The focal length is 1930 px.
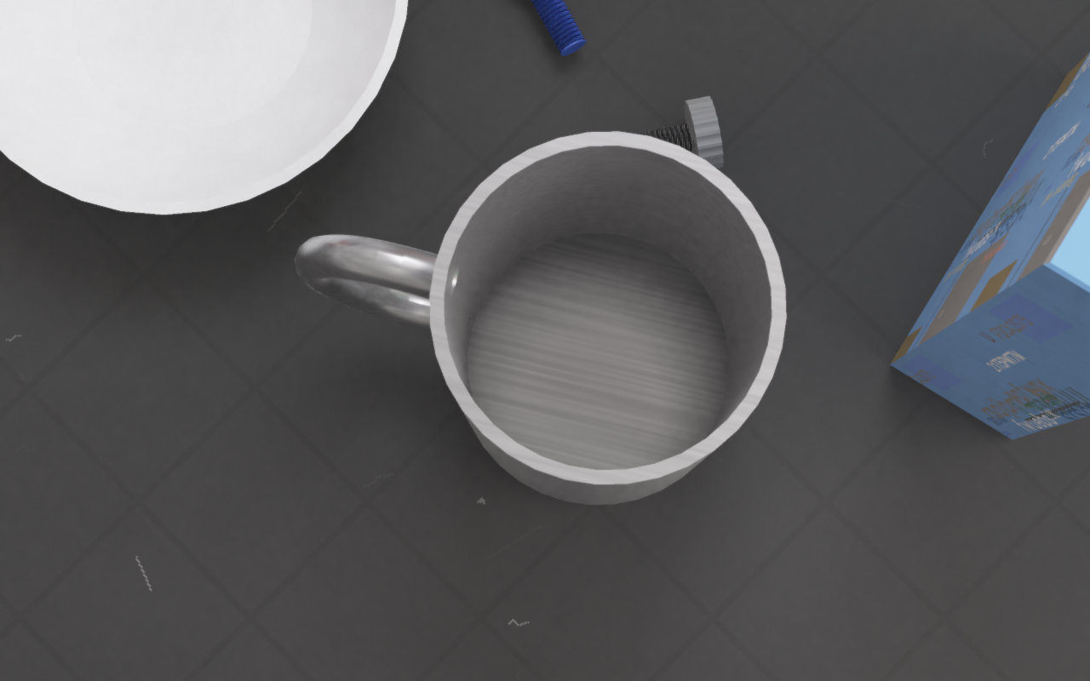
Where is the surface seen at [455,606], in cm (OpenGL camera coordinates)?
(-2.3, -6.9, -50.3)

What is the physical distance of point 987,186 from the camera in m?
0.515

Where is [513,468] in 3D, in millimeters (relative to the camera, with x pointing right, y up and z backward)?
(-7, -30, -450)

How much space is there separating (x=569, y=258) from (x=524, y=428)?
0.153 feet

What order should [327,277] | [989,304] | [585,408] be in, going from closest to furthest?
[989,304] → [327,277] → [585,408]

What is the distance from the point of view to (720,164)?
1.661ft

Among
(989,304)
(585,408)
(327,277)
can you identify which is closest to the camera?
(989,304)

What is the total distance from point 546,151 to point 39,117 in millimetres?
163

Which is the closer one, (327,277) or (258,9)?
(327,277)

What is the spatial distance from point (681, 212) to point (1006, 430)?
0.112 m

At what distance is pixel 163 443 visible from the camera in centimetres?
50.9

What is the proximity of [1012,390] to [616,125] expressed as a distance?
0.430 ft

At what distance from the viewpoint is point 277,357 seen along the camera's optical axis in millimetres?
511

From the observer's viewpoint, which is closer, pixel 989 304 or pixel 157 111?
pixel 989 304

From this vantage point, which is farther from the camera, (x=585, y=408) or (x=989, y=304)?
(x=585, y=408)

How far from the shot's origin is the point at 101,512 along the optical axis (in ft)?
1.662

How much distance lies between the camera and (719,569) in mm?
503

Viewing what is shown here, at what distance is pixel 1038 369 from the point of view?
1.381 feet

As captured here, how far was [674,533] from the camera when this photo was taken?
505 mm

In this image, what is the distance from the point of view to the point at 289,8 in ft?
1.702

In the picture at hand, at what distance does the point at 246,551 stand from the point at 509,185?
14.5cm

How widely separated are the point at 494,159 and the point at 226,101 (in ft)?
0.240

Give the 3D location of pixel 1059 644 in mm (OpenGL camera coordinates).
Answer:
(133, -79, -500)
